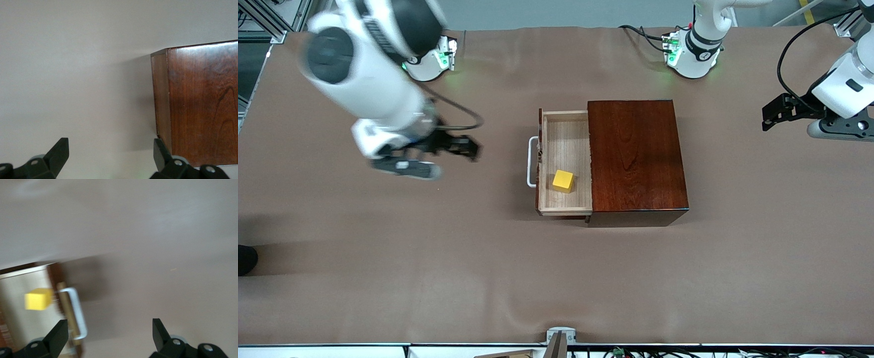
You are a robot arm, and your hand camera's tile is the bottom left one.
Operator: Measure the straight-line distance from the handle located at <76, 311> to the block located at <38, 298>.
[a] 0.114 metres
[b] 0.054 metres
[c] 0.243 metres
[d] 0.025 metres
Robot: a
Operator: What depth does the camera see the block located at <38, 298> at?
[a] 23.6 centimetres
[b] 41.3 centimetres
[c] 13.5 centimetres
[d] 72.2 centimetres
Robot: b
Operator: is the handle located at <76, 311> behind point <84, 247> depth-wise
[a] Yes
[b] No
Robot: b
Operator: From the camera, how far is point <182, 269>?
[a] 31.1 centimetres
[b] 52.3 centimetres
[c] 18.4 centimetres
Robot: b
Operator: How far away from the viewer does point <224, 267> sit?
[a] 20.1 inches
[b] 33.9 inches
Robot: a
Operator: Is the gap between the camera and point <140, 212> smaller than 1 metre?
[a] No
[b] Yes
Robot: b
